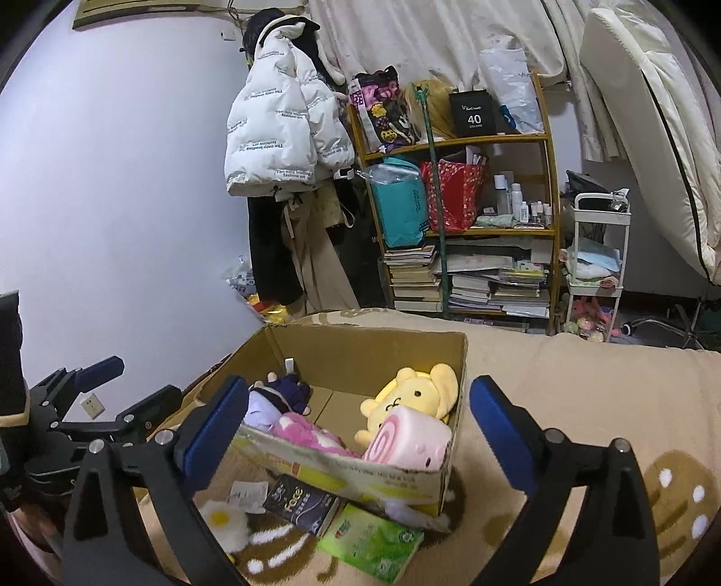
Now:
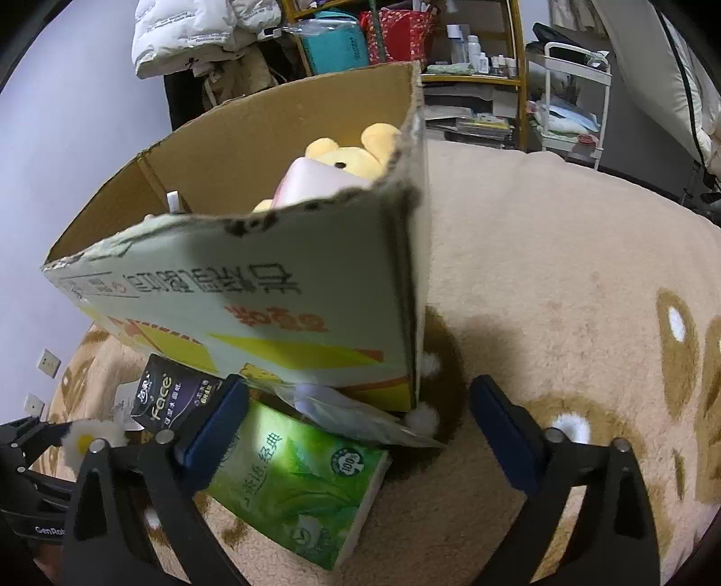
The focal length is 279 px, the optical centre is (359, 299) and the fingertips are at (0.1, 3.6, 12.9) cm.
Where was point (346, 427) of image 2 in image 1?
[408, 521]
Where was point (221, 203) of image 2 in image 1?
[327, 379]
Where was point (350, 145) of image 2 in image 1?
[423, 373]
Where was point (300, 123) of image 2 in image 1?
[393, 353]
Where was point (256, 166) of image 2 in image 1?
[359, 367]
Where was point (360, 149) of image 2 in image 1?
[429, 381]
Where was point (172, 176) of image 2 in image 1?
[291, 349]
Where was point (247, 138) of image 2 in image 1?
[356, 350]
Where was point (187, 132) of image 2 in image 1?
[311, 331]
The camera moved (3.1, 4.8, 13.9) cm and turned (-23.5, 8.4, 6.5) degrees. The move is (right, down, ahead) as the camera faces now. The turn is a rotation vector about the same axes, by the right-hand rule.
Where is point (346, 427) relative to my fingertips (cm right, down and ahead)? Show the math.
Same point in image 1: (408, 521)
Lens distortion: too large to triangulate
Estimated depth ≈ 9.3 cm
Right of the camera ≈ -0.5 cm
Down from the camera ≈ 4.6 cm
Offset = (right, down, depth) − fingertips = (-0.5, 4.6, 9.3) − (0.1, 3.6, 12.9) = (-0.6, 1.0, -3.6) cm
Between the fingers? maybe
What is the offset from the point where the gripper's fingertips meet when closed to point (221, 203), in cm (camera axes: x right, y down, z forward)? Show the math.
Same point in image 1: (327, 379)
Lens distortion: too large to triangulate
Estimated depth ≈ 21.5 cm
Right of the camera ≈ -12.2 cm
Down from the camera ≈ -8.4 cm
Offset = (right, down, depth) − fingertips = (-12.2, -8.4, 21.5) − (0.1, 3.6, 12.9) = (-12.3, -12.0, 8.6) cm
Between the fingers? no
